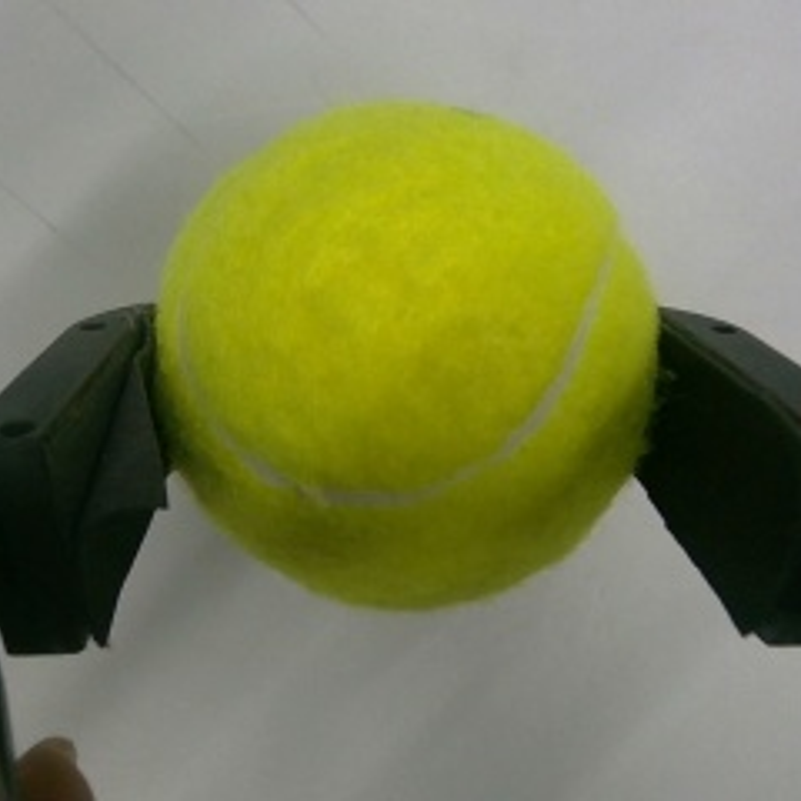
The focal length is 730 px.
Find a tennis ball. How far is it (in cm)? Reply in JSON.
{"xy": [408, 315], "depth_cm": 6.5}
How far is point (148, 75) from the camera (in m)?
0.133
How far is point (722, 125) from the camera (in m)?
0.149
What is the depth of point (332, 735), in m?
0.166
